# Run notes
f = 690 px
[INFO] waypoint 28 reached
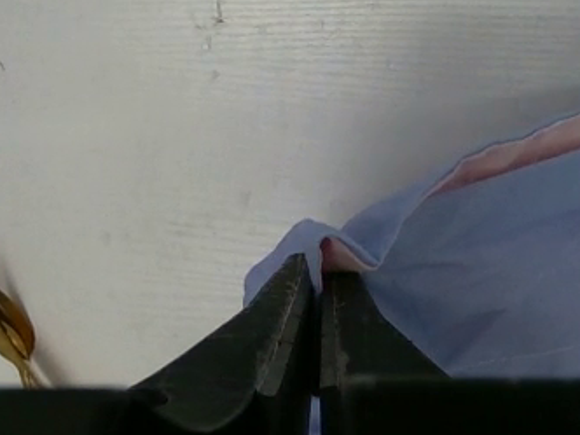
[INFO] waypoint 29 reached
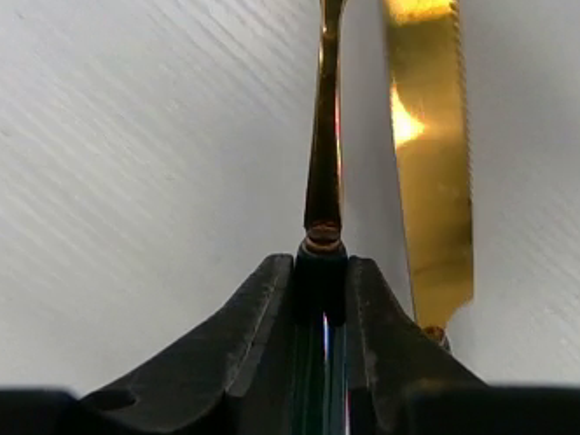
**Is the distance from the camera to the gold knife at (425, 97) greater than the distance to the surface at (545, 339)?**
No

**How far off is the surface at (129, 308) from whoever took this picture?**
21.2 cm

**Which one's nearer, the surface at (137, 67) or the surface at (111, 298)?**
The surface at (137, 67)

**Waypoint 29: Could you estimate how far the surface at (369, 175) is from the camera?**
17.5 cm

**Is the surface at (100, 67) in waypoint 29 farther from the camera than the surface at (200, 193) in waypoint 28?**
No

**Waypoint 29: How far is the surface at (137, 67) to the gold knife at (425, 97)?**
9.0 cm

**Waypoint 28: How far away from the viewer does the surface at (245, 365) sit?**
8.7 cm

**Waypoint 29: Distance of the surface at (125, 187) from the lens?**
19.0 cm

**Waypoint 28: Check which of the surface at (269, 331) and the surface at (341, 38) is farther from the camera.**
The surface at (341, 38)

